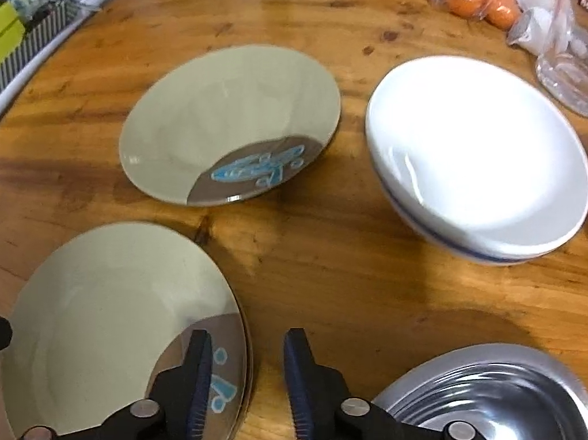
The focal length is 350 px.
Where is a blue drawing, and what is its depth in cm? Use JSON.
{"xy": [265, 168], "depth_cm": 19.0}
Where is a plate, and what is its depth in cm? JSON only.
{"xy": [236, 121], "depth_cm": 22.4}
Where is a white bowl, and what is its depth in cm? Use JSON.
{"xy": [475, 157], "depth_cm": 15.0}
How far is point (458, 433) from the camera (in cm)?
6.1
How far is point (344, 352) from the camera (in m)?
0.155
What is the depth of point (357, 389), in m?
0.146
